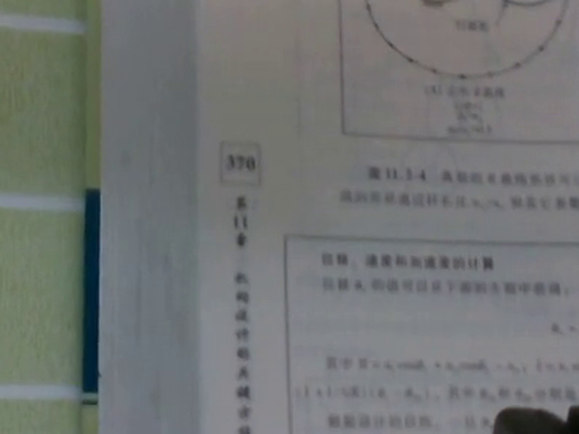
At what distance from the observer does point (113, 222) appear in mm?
192

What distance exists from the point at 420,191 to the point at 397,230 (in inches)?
0.44

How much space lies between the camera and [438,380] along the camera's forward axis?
0.190m

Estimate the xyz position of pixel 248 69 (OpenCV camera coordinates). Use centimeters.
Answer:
(-0.9, -3.4, 20.2)

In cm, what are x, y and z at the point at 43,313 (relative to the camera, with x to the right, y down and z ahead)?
(-5.5, 2.2, 19.3)

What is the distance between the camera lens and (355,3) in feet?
0.694

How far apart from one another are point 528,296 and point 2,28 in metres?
0.137

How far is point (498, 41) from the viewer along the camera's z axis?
217 millimetres

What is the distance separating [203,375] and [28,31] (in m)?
0.095

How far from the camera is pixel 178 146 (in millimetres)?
195

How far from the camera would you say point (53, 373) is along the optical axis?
0.190m

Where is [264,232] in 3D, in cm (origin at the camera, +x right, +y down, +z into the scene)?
(-0.5, 0.3, 19.1)

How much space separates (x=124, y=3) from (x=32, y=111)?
33 millimetres

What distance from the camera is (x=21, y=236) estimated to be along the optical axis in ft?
0.643

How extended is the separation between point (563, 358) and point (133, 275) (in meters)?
0.095

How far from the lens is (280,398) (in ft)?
0.594

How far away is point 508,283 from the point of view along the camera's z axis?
0.200m
